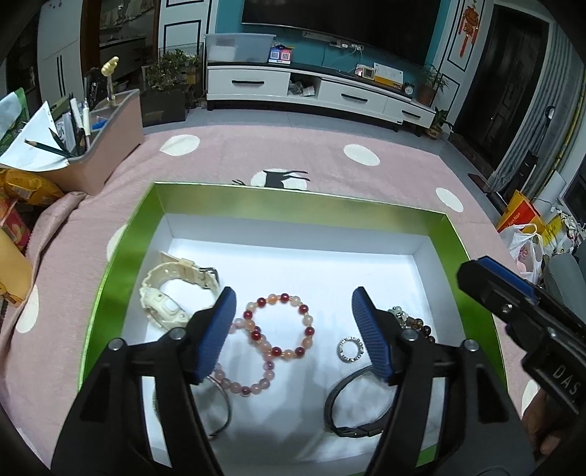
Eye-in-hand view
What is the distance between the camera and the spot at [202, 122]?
~132.0 cm
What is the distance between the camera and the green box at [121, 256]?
~11.5 cm
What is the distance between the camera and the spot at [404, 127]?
~190.6 cm
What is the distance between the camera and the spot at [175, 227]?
~19.3 cm
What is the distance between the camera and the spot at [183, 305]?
~16.6 cm
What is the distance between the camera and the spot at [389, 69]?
~152.8 cm
